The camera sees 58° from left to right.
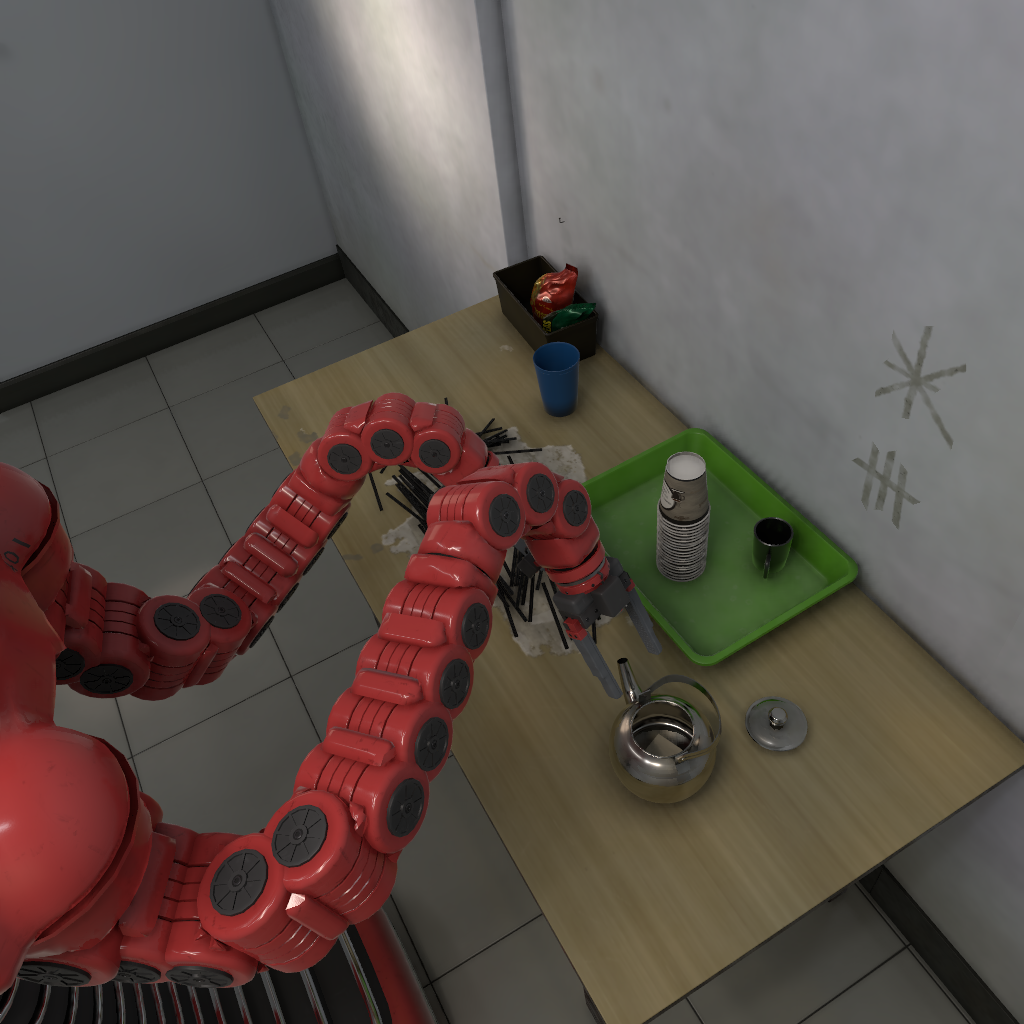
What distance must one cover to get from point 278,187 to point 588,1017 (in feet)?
8.594

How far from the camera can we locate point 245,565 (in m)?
1.147

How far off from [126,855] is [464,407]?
1170 millimetres

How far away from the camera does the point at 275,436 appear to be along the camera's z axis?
172.1cm

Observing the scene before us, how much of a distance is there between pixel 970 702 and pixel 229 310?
2772 millimetres

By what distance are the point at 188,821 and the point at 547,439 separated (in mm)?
1198

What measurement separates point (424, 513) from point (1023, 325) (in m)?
0.920

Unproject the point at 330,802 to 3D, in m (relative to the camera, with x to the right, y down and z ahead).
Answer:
(-0.147, 0.236, 0.743)

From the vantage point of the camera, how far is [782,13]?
100.7cm

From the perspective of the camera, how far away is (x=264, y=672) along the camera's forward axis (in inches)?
89.53

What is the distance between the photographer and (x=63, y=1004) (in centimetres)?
93.7

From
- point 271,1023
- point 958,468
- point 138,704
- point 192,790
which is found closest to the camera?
point 958,468

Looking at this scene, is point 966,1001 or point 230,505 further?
point 230,505

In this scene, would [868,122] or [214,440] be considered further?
[214,440]

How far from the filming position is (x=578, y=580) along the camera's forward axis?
3.281ft

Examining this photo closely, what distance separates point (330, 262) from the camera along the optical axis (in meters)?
3.329

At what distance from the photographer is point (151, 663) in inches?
39.83

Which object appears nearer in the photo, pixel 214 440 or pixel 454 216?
pixel 454 216

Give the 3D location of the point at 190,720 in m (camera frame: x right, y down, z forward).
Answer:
(-0.775, 0.502, 2.205)

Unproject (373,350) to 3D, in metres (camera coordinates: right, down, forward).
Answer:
(-0.282, -0.329, 1.864)

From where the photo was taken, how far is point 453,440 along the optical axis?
1.093 meters

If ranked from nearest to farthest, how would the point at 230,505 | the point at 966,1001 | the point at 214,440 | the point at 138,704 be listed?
the point at 966,1001 < the point at 138,704 < the point at 230,505 < the point at 214,440

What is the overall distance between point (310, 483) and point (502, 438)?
22.15 inches
